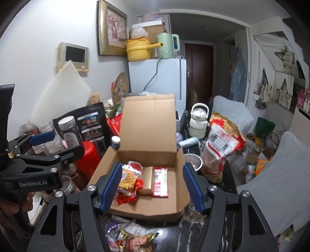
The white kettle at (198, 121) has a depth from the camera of 588 millimetres.
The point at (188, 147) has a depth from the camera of 591 millimetres.
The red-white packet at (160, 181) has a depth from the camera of 409 millimetres.
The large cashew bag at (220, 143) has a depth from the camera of 348 millimetres.
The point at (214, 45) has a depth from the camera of 2555 millimetres.
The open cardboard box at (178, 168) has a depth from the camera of 363 millimetres.
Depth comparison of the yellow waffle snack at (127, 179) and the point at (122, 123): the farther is the point at (122, 123).
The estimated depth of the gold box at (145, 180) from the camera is 383 millimetres.
